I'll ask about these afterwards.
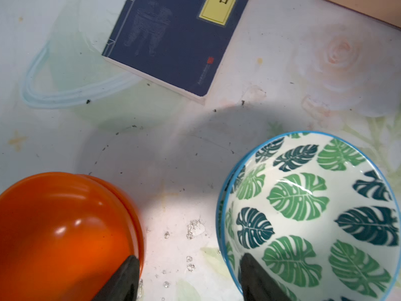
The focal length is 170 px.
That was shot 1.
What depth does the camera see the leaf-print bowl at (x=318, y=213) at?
158 millimetres.
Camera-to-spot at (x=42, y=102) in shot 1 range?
186 millimetres.
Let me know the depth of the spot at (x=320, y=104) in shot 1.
194 millimetres.
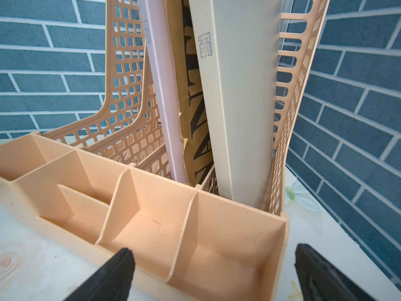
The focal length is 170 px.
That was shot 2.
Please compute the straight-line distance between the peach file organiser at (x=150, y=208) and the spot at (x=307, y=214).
249 millimetres.
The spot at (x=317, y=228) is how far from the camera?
248 millimetres.
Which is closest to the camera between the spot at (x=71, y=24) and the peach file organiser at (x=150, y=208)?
The peach file organiser at (x=150, y=208).
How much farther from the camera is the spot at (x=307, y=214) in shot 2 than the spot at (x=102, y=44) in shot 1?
74 millimetres.
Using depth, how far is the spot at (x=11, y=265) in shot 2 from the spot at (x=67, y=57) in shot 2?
366 millimetres.
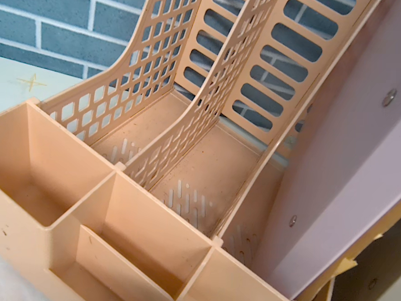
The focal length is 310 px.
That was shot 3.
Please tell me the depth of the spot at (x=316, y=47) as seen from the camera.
406 millimetres.
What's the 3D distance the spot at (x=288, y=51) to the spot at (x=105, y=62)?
237 millimetres.
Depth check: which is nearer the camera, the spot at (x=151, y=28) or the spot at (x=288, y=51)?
The spot at (x=151, y=28).
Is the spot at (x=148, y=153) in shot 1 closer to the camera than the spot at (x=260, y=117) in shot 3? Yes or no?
Yes.
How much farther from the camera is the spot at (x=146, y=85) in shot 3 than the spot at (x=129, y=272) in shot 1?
314 millimetres.
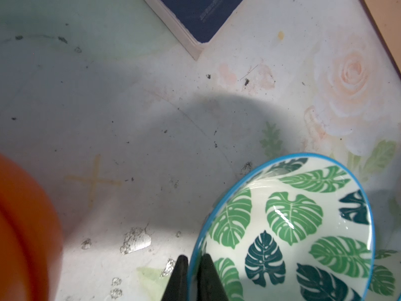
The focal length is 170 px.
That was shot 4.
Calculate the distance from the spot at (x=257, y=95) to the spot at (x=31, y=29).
146 millimetres.
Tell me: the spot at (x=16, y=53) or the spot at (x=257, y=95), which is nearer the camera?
The spot at (x=16, y=53).
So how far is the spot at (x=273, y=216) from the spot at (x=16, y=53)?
193 millimetres.
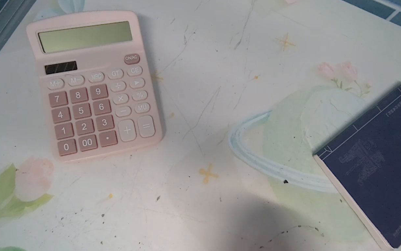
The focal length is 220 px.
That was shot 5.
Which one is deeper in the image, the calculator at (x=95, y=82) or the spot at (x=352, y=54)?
The spot at (x=352, y=54).
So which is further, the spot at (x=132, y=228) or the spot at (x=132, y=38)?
The spot at (x=132, y=38).
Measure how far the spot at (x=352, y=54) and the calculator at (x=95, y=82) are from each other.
360 millimetres.
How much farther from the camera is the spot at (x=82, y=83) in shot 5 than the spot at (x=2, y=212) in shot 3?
77 millimetres.
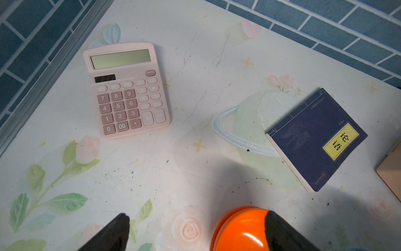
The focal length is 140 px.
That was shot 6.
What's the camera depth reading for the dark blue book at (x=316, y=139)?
282 millimetres.
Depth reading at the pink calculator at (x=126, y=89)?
244 millimetres.
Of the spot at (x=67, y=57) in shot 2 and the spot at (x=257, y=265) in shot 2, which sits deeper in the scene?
The spot at (x=67, y=57) in shot 2.
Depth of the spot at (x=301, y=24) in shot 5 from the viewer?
349 millimetres.
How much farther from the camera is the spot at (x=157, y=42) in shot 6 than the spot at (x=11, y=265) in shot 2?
103 millimetres.
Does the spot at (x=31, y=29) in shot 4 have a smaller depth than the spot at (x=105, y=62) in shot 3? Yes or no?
Yes.
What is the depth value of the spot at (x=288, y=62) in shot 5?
322 millimetres.
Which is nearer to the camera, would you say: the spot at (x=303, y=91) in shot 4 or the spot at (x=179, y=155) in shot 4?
The spot at (x=179, y=155) in shot 4.
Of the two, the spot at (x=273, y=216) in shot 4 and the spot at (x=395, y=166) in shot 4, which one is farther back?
The spot at (x=395, y=166) in shot 4.
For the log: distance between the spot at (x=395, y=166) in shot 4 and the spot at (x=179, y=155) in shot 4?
249 millimetres.
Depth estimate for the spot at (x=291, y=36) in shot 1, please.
199 millimetres.
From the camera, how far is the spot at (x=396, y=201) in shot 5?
257 millimetres.
